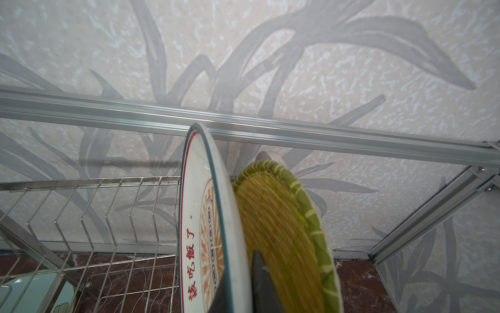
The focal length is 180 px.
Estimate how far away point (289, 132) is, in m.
0.27
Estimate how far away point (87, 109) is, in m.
0.24
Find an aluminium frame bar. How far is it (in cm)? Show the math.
Location: (415, 147)
Opposite edges: (248, 142), (251, 116)
Apparent size = √((251 − 248)² + (142 − 116)²) = 26 px
True size ≈ 3.9 cm
Depth = focal length × true size ÷ apparent size = 180 × 3.9 ÷ 26 = 27.0 cm
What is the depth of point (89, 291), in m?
0.40
